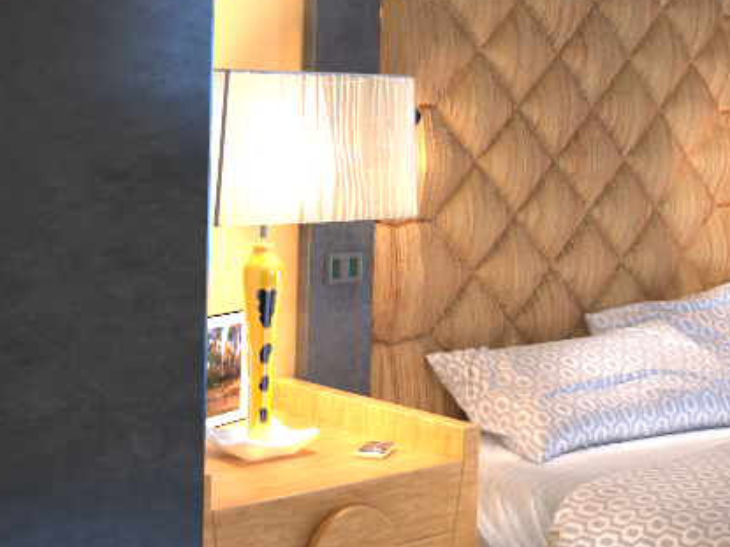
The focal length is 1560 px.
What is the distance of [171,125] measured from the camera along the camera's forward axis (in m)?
2.13

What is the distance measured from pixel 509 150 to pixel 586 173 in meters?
0.31

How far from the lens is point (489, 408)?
3856 mm

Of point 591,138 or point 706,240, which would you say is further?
point 706,240

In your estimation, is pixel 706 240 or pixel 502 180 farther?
pixel 706 240

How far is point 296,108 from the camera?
10.1 ft

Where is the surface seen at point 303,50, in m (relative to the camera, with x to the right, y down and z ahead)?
(-0.15, -0.54, 3.77)

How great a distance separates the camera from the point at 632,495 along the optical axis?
3.35 m

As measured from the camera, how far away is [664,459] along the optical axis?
358 cm

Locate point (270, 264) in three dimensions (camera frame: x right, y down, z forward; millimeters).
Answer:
(-193, -20, 3283)

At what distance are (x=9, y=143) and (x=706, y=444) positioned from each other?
7.79 ft

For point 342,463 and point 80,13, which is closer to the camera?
point 80,13

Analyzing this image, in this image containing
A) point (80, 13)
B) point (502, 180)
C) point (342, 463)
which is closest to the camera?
point (80, 13)

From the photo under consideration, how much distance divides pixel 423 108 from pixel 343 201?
2.75 feet

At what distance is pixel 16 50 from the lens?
78.0 inches

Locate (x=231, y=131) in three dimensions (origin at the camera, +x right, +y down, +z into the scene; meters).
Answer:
(-0.25, -0.27, 2.98)

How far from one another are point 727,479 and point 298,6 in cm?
150

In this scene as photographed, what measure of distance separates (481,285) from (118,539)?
211 cm

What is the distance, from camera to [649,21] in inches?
174

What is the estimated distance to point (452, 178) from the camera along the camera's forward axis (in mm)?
4013

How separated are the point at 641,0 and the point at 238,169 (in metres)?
1.81

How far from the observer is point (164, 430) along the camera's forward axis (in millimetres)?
2179

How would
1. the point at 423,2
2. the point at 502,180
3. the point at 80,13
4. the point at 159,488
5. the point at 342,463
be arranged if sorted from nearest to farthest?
the point at 80,13
the point at 159,488
the point at 342,463
the point at 423,2
the point at 502,180
